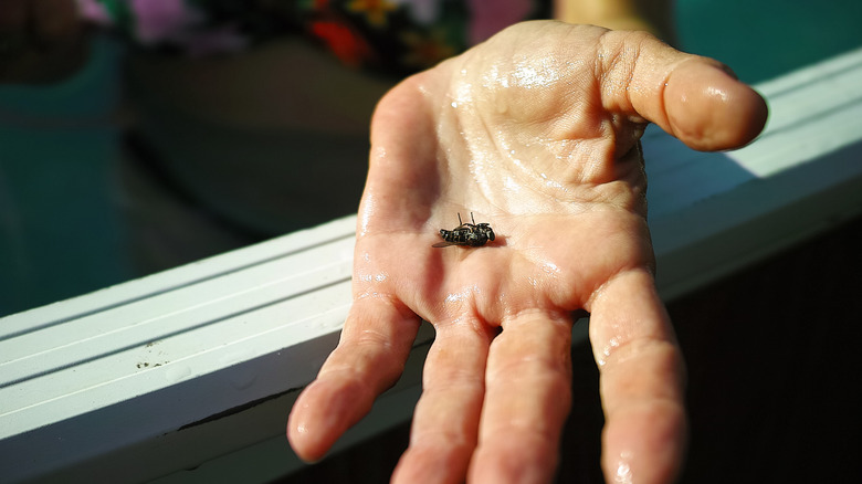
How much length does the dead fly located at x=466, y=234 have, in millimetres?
17 millimetres
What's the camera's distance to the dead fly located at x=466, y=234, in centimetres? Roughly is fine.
25 centimetres
